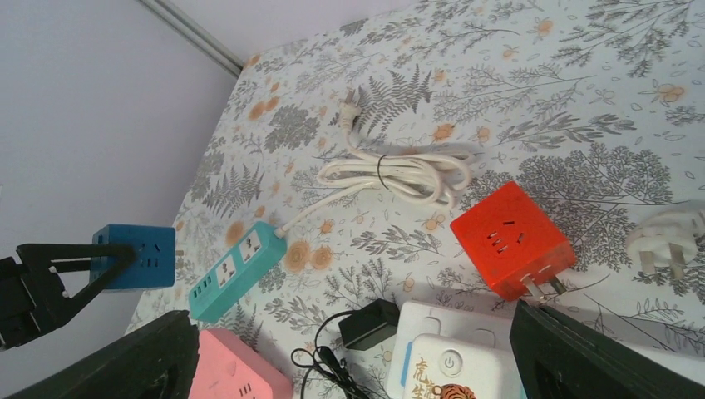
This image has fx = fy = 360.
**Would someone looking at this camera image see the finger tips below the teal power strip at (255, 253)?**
Yes.

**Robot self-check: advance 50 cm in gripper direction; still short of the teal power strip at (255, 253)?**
No.

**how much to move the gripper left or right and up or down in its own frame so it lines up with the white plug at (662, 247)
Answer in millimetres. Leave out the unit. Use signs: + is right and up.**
(190, -50)

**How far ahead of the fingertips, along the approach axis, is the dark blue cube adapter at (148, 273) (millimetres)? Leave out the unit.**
194

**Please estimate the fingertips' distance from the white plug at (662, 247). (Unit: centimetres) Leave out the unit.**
23.1

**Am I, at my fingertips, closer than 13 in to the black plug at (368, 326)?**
Yes.

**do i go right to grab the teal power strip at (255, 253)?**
No.

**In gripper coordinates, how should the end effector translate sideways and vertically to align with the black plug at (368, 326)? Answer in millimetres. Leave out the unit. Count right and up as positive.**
(6, -159)

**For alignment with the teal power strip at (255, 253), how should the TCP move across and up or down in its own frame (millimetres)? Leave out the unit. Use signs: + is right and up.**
(-133, -177)

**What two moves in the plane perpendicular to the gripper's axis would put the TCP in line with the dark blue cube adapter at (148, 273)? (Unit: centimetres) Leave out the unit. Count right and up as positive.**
(-20.0, -13.1)

